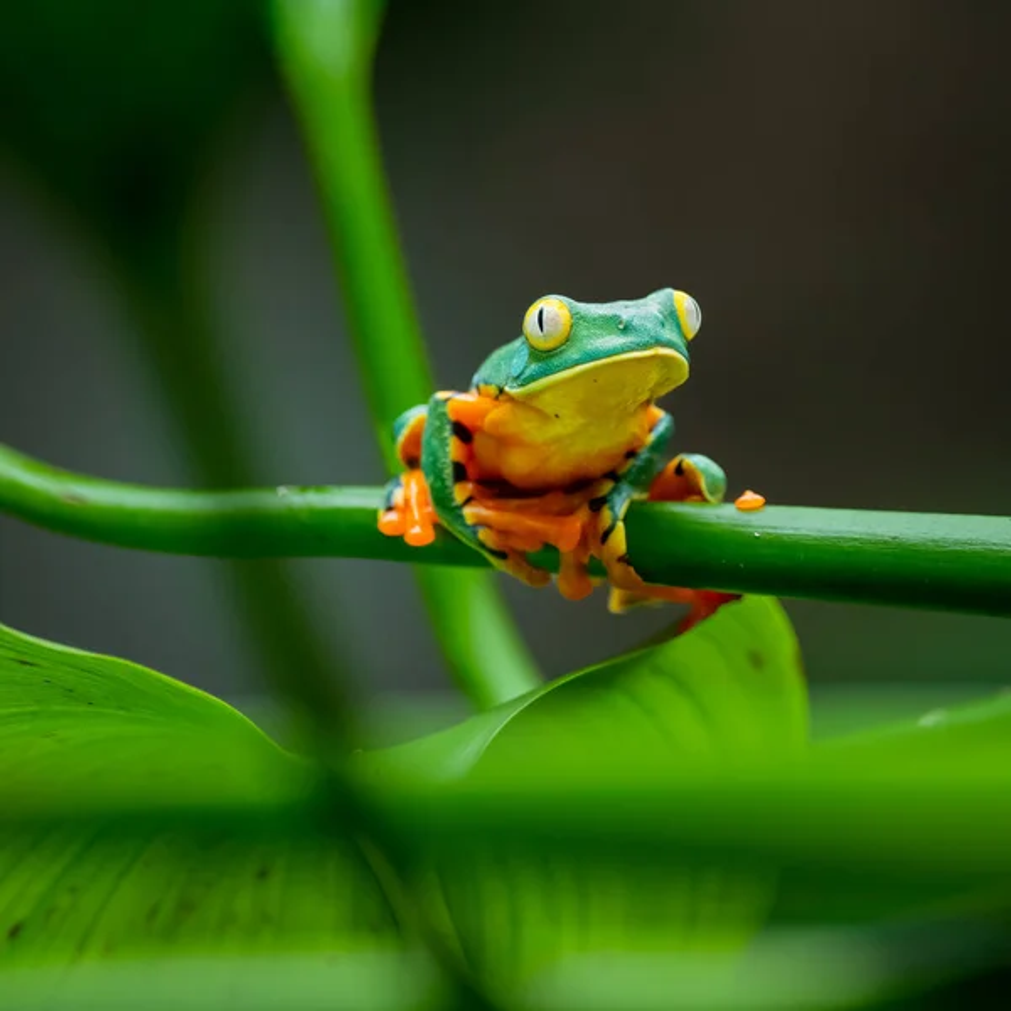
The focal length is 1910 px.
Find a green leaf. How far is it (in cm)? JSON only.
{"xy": [632, 733], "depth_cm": 21.1}
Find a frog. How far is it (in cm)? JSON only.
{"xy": [561, 447], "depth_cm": 26.8}
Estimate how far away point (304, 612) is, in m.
0.133
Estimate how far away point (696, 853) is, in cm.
12.1
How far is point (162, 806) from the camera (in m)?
0.127
